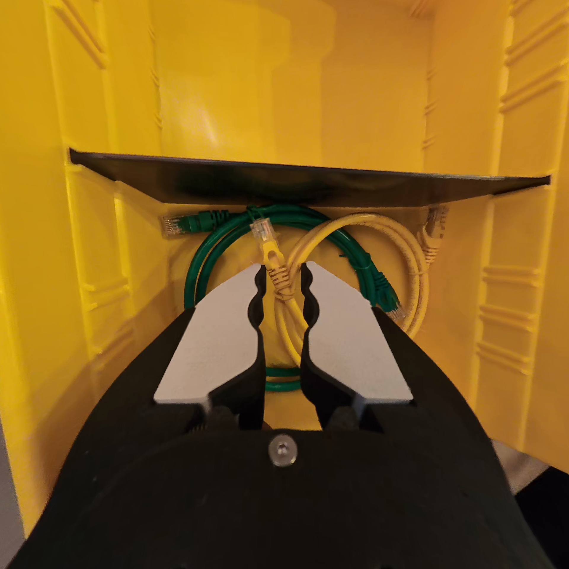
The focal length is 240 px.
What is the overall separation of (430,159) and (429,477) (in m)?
0.195

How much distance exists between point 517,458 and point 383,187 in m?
0.300

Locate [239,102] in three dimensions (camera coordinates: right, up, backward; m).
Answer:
(-0.029, 0.115, -0.151)

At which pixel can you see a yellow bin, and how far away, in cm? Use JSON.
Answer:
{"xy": [92, 215], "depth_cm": 8.8}

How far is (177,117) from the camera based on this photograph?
0.145 meters

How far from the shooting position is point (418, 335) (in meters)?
0.187

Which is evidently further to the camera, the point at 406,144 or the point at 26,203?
the point at 406,144

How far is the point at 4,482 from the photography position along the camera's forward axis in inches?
6.57

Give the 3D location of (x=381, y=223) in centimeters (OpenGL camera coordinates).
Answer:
(6.3, 3.9, -15.3)

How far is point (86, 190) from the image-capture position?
0.085m

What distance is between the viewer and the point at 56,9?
0.074 meters

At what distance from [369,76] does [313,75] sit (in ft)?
0.133

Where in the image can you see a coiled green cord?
(221,234)

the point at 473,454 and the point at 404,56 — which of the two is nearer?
the point at 473,454

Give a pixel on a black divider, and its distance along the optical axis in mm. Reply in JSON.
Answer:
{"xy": [308, 184], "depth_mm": 109}

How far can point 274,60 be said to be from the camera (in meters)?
0.152

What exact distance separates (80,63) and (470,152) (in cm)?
19.3

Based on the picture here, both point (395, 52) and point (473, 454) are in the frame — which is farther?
point (395, 52)

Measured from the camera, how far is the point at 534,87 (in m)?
0.114

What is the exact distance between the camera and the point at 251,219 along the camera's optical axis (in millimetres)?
141
